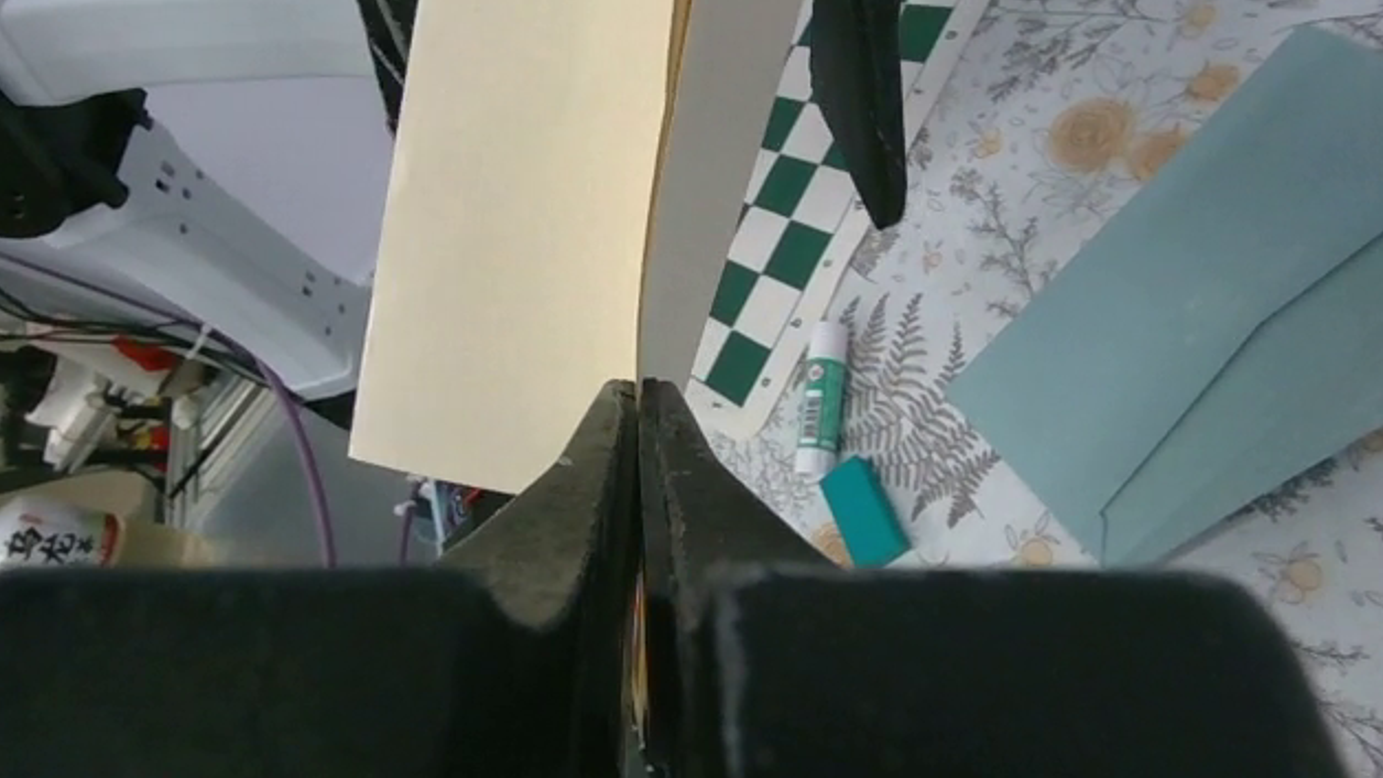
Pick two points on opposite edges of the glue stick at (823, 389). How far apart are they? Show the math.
True size ≈ 8.2 cm
Endpoints: (815, 477), (830, 321)
Apparent size = √((830 − 815)² + (477 − 321)²) = 157 px
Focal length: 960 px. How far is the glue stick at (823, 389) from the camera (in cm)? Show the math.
Depth = focal length × true size / apparent size = 960 × 8.2 / 157 = 50.1 cm
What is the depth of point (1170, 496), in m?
0.367
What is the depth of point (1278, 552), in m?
0.335
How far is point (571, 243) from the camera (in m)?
0.165
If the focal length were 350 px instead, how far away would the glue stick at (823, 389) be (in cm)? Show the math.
Depth = focal length × true size / apparent size = 350 × 8.2 / 157 = 18.3 cm
